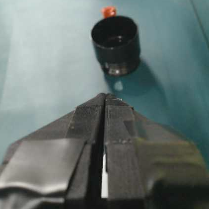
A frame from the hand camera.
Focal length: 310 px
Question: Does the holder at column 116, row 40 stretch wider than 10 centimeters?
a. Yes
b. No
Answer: b.

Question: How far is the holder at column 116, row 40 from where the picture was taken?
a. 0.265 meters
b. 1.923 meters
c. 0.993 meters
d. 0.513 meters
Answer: d.

